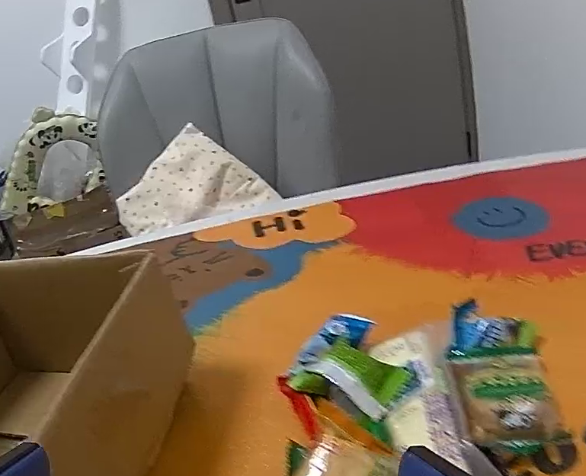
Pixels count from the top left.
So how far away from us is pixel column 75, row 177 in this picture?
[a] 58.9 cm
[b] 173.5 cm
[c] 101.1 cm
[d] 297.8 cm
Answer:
[b]
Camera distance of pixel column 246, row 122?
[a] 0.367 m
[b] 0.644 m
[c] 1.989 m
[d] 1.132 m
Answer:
[d]
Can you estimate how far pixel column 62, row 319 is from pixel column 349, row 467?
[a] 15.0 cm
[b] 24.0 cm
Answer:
[b]
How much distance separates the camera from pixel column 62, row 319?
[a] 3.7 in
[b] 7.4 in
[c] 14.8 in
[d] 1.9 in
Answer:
[c]
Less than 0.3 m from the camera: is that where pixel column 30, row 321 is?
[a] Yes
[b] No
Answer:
[b]
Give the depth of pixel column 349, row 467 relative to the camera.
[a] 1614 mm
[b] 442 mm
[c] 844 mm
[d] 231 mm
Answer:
[d]
